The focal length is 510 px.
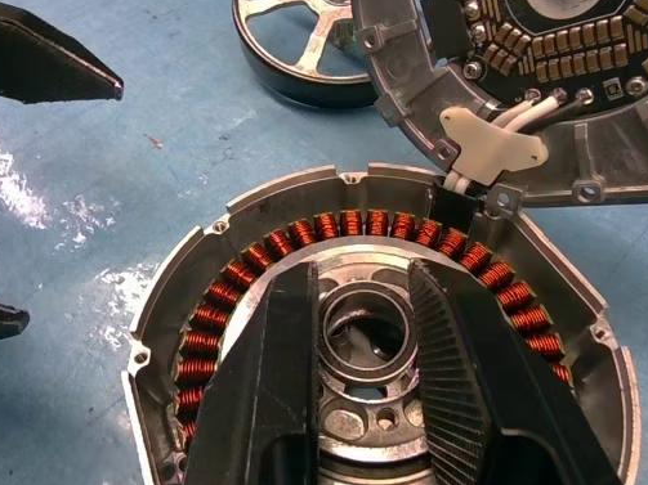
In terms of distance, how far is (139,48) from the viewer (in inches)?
8.57

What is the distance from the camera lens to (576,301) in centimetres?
10.7

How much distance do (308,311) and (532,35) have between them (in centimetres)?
7.4

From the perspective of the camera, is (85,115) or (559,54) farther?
(85,115)

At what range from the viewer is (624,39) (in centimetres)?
9.5

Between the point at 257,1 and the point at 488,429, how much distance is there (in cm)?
17.2

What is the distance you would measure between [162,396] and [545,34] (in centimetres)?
10.9

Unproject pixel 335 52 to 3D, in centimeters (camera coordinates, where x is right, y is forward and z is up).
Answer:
(0.5, 20.0, 7.7)

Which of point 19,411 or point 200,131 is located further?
point 200,131

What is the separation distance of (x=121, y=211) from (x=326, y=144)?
73mm

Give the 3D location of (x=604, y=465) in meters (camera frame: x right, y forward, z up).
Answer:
(0.032, 0.060, -0.026)

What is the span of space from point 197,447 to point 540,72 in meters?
0.10

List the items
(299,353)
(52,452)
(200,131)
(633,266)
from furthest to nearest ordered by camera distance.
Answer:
(200,131) > (633,266) > (52,452) > (299,353)

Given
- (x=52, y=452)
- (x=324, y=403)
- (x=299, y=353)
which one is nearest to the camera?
(x=299, y=353)

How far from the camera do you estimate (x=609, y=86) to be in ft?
0.33

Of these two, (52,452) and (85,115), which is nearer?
(52,452)

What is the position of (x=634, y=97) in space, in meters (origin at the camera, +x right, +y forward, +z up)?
(0.060, 0.098, 0.028)

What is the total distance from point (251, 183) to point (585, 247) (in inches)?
4.13

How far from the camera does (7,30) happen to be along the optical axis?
12.4 cm

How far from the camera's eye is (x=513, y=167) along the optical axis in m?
0.11

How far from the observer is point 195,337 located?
0.342 ft

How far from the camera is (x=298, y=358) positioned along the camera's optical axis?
71 mm

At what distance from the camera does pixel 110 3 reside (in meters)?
0.24
